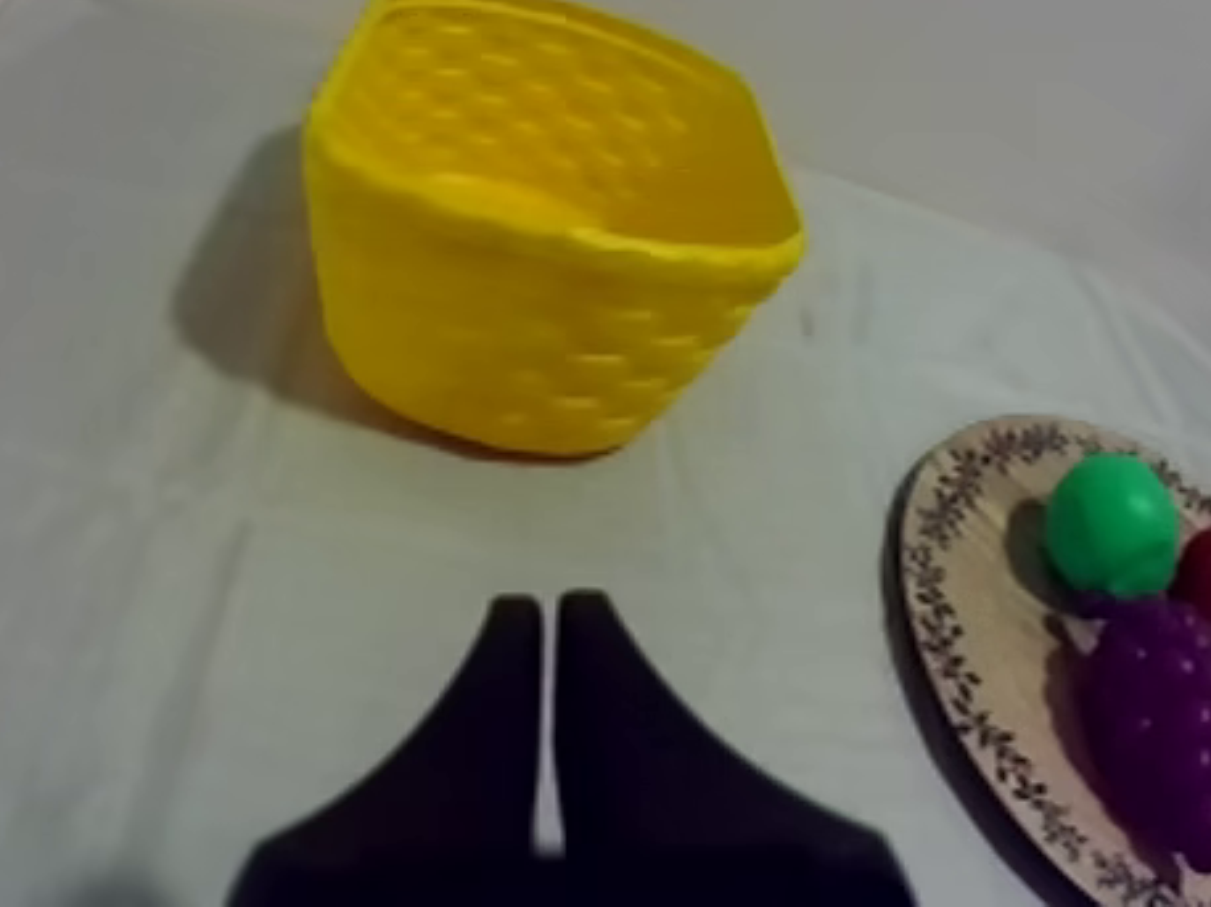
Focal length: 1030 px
Operator: Across the image, toward the wooden board seen at <995, 628>, which way does the yellow basket seen at <471, 300> need to go? Left or right?
Robot: right
Operator: Is a finger opening of 30 cm wide enough for the yellow basket seen at <471, 300>? Reply YES or NO.
Robot: YES
Operator: To drag the yellow basket seen at <471, 300> across to the wooden board seen at <995, 628>, does it go up or down in the image?
Robot: down
